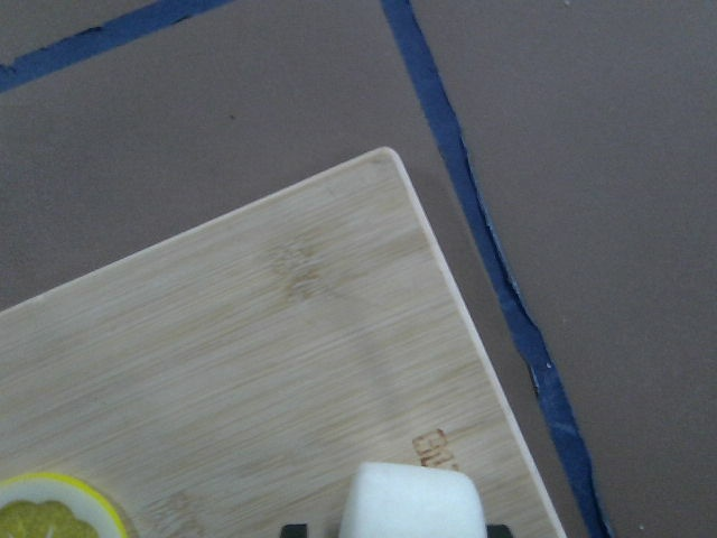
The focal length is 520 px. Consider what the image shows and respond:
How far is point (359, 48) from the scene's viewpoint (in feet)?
0.58

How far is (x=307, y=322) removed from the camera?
0.16 m

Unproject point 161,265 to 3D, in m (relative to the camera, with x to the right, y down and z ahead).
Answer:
(-0.061, -0.002, 0.161)

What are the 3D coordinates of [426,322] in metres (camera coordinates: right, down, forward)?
(0.020, 0.015, 0.157)

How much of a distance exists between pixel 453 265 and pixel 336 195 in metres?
0.04

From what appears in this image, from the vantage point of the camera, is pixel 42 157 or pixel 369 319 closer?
pixel 369 319

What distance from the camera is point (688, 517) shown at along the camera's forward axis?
0.545 ft

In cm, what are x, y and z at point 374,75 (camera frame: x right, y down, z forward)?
(0.5, -6.6, 17.6)

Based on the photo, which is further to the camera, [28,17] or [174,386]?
[28,17]

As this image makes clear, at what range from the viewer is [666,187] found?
172 millimetres

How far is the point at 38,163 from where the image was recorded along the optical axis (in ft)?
0.58

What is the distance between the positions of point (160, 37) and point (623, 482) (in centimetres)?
21.4

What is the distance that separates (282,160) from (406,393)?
0.09 m

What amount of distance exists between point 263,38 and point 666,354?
0.558 feet

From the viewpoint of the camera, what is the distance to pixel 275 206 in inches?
6.31

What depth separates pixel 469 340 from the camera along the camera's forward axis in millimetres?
156

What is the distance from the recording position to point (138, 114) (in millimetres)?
178

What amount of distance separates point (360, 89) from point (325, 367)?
93 mm

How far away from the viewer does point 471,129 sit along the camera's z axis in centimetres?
17.4

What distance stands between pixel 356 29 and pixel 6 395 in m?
0.16
